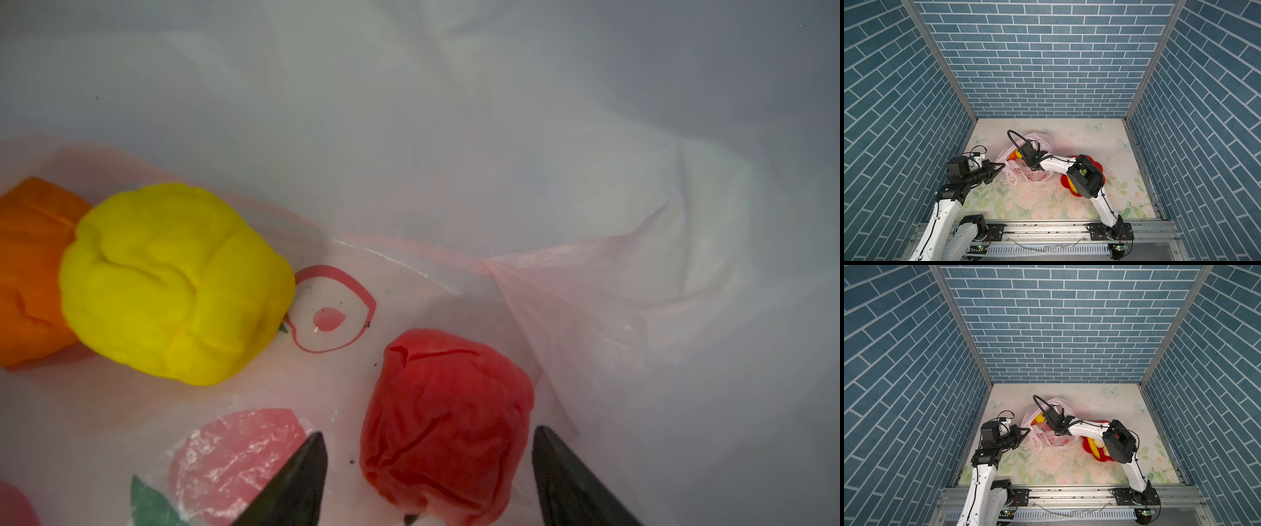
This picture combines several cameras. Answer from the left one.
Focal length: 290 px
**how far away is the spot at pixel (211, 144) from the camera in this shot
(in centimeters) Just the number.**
18.2

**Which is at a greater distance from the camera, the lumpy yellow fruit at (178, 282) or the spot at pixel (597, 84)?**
spot at pixel (597, 84)

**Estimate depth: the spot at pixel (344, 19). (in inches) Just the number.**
9.6

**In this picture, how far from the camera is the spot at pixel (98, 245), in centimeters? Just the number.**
10.2

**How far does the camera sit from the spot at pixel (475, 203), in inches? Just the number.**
8.2

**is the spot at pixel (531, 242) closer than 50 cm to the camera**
yes

